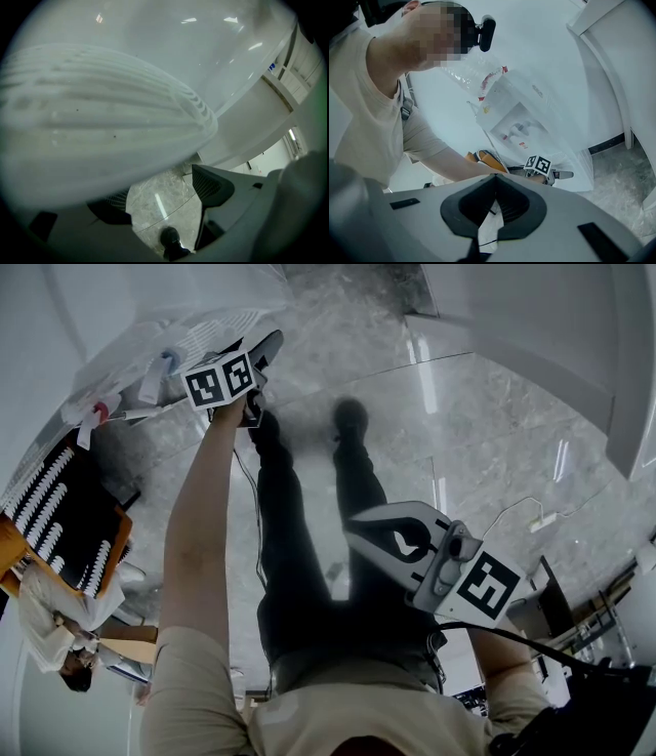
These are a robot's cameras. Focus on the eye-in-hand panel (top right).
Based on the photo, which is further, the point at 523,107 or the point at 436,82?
the point at 436,82

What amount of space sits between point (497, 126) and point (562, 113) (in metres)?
0.431

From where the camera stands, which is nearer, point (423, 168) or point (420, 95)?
point (420, 95)

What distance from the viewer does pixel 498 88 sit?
0.869ft

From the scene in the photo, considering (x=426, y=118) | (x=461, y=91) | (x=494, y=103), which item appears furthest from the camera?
(x=426, y=118)

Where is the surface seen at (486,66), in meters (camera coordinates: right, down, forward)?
(-0.028, -0.284, 0.335)

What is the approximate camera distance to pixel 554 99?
1.444 feet

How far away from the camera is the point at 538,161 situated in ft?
0.954

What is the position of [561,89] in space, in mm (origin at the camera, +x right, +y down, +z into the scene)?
(385, -235, 383)

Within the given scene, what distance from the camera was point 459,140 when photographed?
1.781 metres

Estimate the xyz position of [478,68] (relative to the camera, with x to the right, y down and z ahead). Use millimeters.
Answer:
(-62, -279, 341)

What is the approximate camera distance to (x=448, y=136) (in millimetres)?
2079

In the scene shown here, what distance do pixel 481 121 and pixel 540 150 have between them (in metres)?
0.326

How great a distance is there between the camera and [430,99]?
1366 mm

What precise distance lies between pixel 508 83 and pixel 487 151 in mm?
1140

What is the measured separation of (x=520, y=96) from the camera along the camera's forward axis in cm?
24.8

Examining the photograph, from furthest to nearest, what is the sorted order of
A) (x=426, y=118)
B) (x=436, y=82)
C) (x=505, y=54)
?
(x=426, y=118) → (x=436, y=82) → (x=505, y=54)

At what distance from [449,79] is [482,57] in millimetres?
670

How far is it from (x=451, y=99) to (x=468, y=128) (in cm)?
44.9

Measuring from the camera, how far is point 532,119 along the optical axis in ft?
0.938

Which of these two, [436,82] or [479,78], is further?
[436,82]

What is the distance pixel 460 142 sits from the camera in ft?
5.961

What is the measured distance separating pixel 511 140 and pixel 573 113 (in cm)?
43.1
